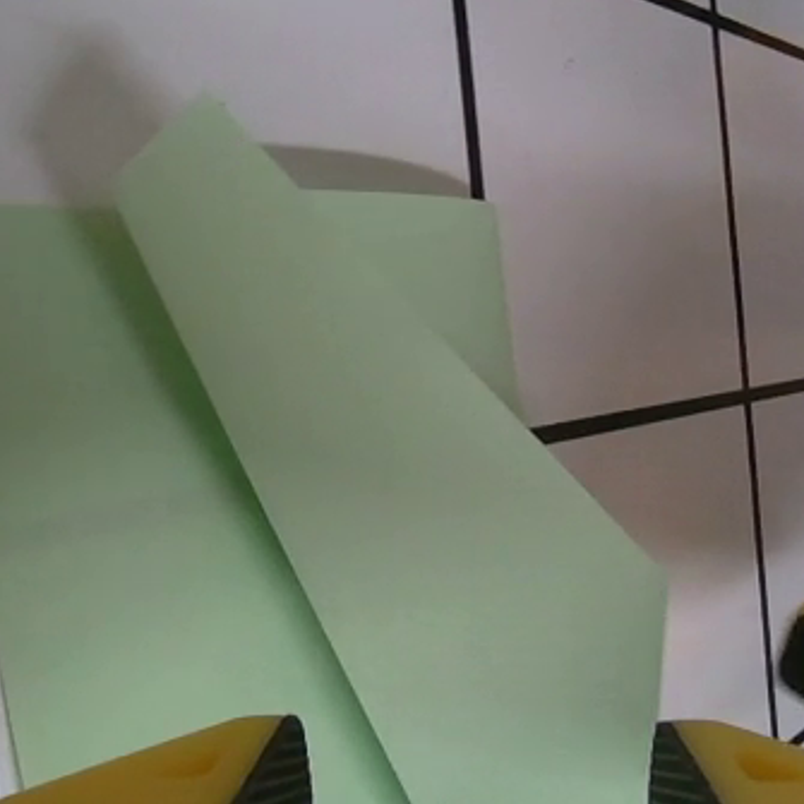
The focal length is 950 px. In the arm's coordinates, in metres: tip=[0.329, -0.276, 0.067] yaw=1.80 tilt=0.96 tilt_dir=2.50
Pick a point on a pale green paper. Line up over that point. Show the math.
Pale green paper: pixel (152, 620)
Spot straight below the gripper: (175, 687)
Error right in the picture ≈ -0.004 m
Error up in the picture ≈ 0.010 m
Picture right, in the arm's axes = (cos(yaw), sin(yaw)) = (cos(1.80), sin(1.80)) = (-0.227, 0.974)
Picture up, in the arm's axes = (-sin(yaw), cos(yaw)) = (-0.974, -0.227)
Move = error right × picture right + error up × picture up = -0.004 × (-0.227, 0.974) + 0.010 × (-0.974, -0.227) = (-0.009, -0.006) m
Target = tip + move = (0.329, -0.276) + (-0.009, -0.006) = (0.320, -0.282) m
Distance to move = √((-0.009)² + (-0.006)²) = 0.011 m
Lined up before moving (within 0.02 m)? 0.011 < 0.02, so yes
